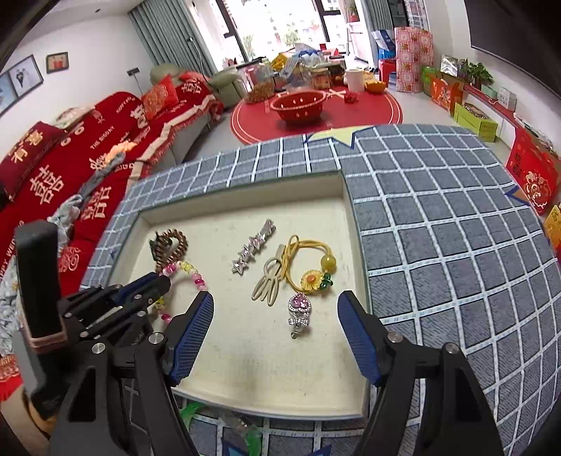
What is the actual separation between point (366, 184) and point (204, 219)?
20.3 centimetres

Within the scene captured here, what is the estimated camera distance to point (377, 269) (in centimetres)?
16.9

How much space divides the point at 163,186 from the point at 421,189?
1.393 feet

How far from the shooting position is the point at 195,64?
2.143 metres

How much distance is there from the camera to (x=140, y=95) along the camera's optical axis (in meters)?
1.837

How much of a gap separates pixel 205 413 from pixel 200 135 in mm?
2304

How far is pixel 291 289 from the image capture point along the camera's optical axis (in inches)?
7.05

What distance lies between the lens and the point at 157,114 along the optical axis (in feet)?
5.004

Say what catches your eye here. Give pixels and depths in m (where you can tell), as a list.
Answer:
- pink jewelled brooch (300, 309): 0.159 m
- star clip (252, 251): 0.207 m
- yellow flower tie (311, 270)
- beige clip (268, 284): 0.186 m
- checked cloth (455, 245): 0.153 m
- tray (245, 196): 0.240 m

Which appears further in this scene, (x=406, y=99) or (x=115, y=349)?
(x=406, y=99)

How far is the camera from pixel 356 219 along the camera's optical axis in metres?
0.162

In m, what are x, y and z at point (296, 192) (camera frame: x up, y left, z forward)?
(0.051, -0.024, 0.228)

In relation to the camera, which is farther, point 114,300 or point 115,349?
point 114,300

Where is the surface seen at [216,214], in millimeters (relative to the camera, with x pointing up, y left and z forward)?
(31, 72, 262)

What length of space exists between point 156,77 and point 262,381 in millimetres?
2760

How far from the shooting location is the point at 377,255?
0.578 ft

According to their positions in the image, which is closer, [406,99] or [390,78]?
[406,99]

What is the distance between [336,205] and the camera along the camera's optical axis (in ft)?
0.719
